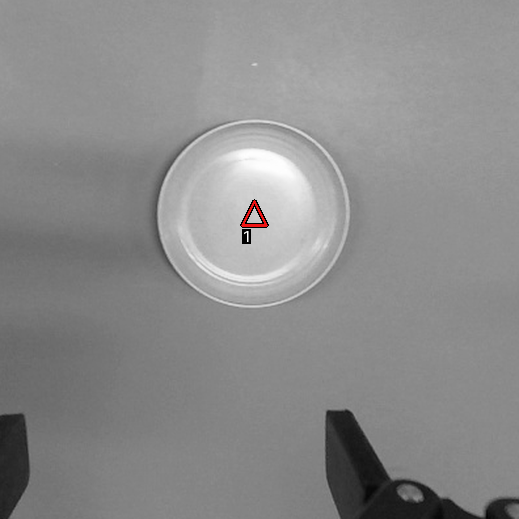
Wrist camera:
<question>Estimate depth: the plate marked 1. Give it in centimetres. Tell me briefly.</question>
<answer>53.6cm from the camera.</answer>
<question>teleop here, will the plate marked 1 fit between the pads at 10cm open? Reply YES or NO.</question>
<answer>NO</answer>
